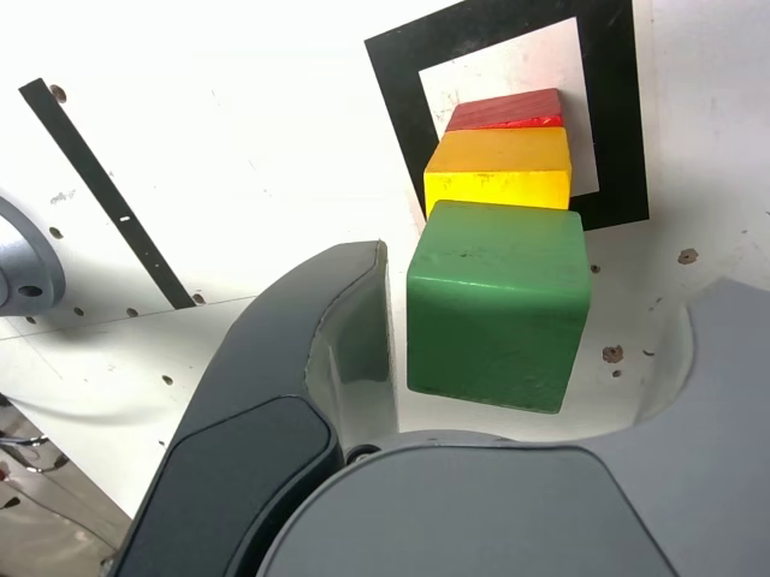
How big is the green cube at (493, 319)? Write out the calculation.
Real span ≈ 5.3 cm
Opposite edges: (482, 402), (510, 206)
Apparent span = √((510 - 482)² + (402 - 206)²) = 198 px
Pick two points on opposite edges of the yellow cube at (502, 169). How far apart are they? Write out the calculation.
Real span ≈ 3.9 cm
Opposite edges: (425, 173), (571, 166)
Apparent span = √((571 - 425)² + (173 - 166)²) = 146 px
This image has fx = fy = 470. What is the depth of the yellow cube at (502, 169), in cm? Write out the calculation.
Depth = focal length × real span / apparent span = 470 × 3.9 / 146 = 12.6 cm
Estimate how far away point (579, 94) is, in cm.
18.4
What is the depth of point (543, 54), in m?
0.179
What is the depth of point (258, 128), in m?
0.227
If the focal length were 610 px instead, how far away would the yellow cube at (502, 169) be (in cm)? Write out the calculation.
Depth = focal length × real span / apparent span = 610 × 3.9 / 146 = 16.3 cm
